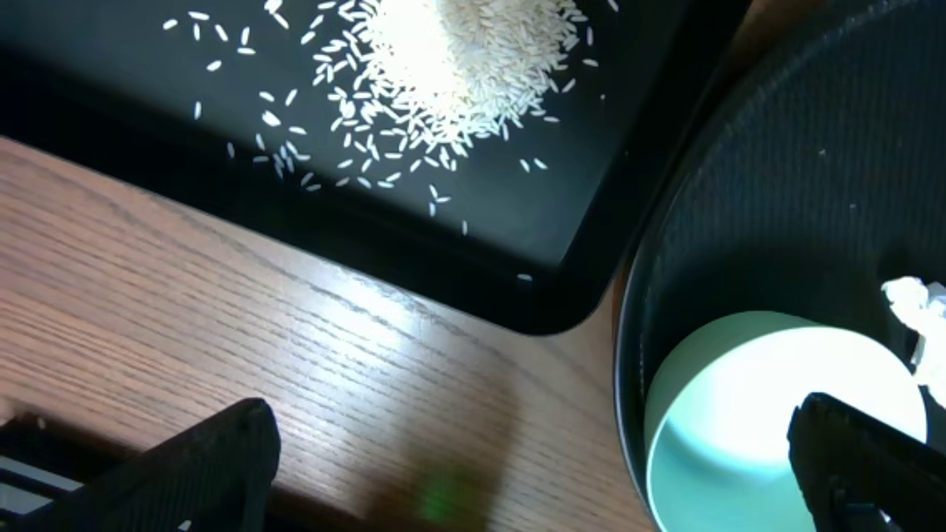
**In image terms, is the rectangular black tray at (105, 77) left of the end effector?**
Yes

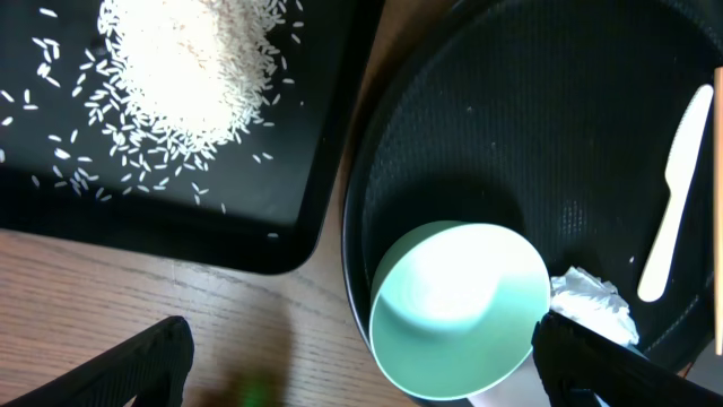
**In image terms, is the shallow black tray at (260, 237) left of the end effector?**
Yes

